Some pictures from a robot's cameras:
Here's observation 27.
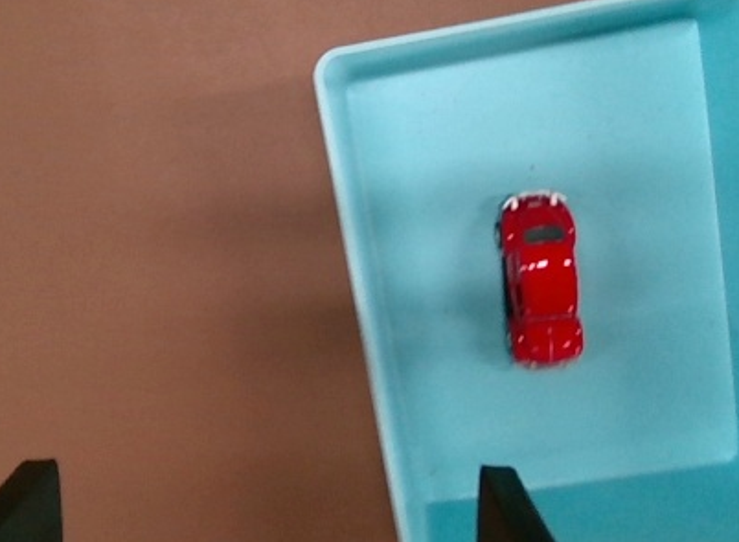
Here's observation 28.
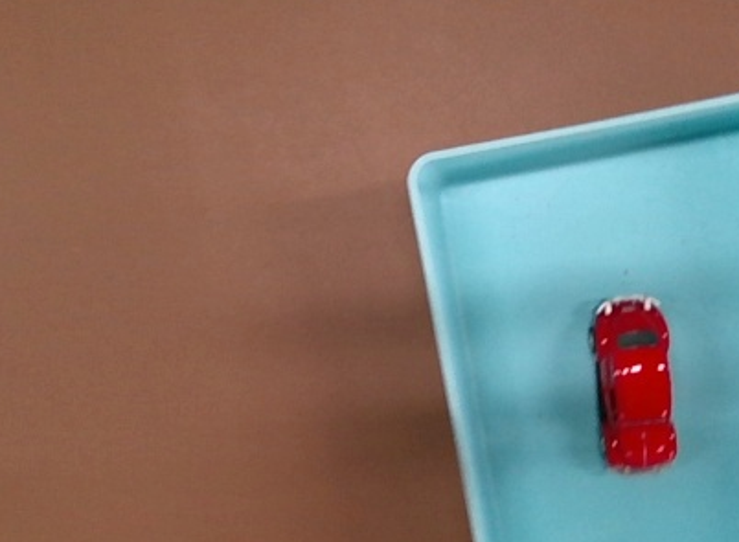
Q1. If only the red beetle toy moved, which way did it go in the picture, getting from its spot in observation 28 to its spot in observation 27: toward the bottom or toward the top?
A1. Toward the top.

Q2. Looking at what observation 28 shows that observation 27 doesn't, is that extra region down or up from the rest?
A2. Up.

